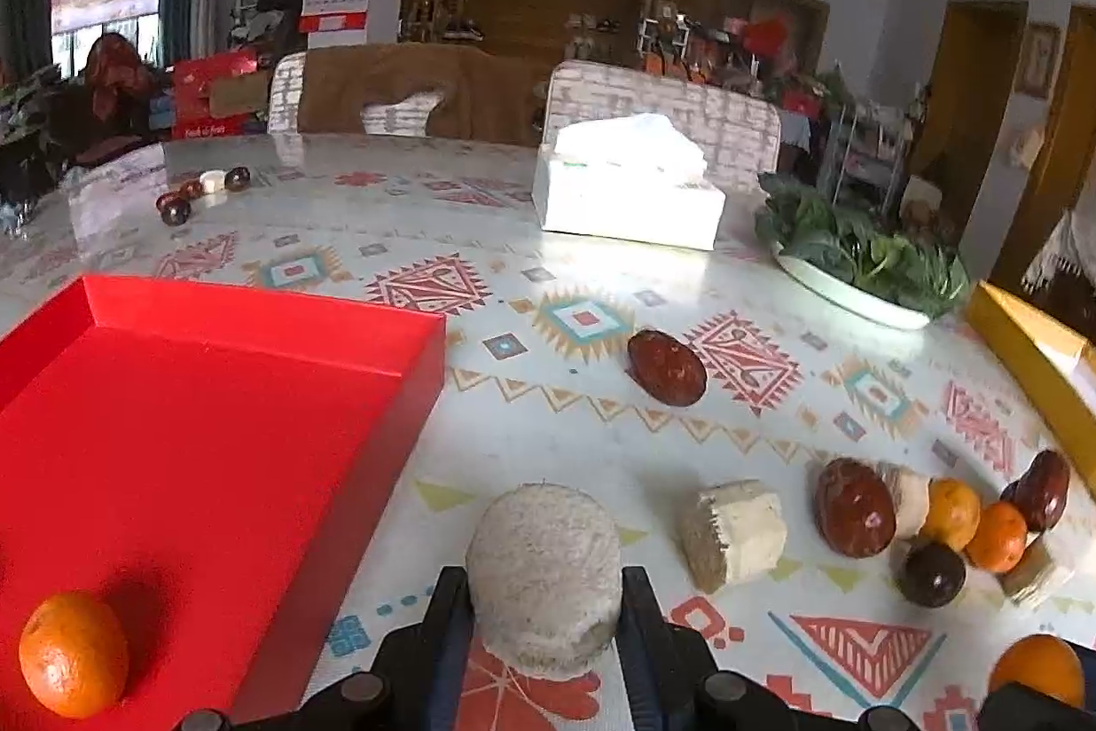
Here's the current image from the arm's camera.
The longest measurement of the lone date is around 4.2 cm.
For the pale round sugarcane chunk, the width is 3.1 cm.
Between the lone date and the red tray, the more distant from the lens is the lone date.
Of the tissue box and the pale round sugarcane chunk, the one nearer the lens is the pale round sugarcane chunk.
